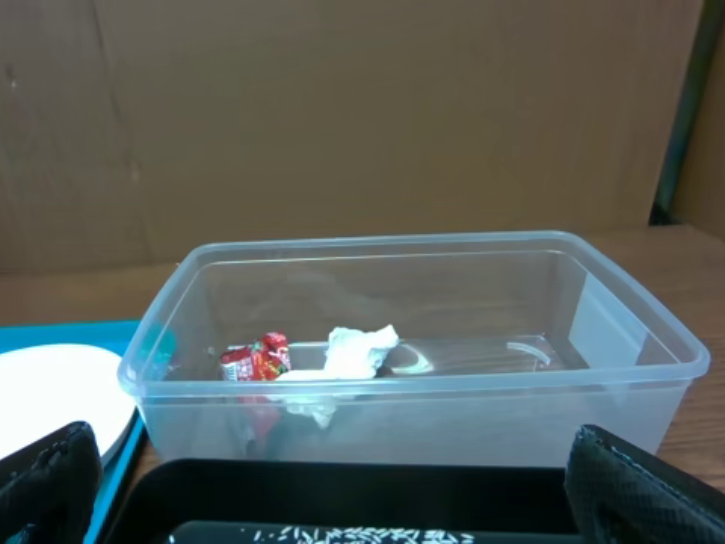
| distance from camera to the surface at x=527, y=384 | 24.2 centimeters. |
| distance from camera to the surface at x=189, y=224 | 57.8 centimeters. |
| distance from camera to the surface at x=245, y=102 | 52.5 centimeters. |
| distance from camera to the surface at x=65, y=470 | 8.1 centimeters. |
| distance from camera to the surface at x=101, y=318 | 47.7 centimeters. |
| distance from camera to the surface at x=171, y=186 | 55.5 centimeters. |
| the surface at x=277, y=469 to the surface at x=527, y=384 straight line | 13.4 centimeters. |
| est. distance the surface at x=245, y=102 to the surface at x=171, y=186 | 13.1 centimeters. |
